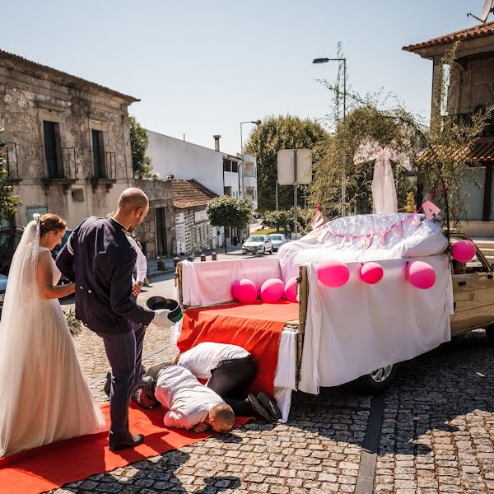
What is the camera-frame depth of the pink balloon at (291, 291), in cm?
616.0
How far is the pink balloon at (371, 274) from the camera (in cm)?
474.6
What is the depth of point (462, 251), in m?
5.830
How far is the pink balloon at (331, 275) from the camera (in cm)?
446.9
